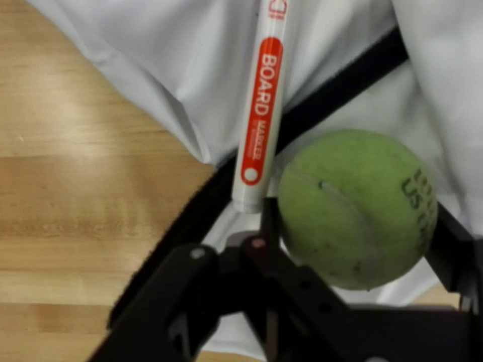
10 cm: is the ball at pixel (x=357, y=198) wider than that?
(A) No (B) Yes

A

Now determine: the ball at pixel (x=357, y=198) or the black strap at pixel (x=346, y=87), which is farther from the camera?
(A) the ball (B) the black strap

B

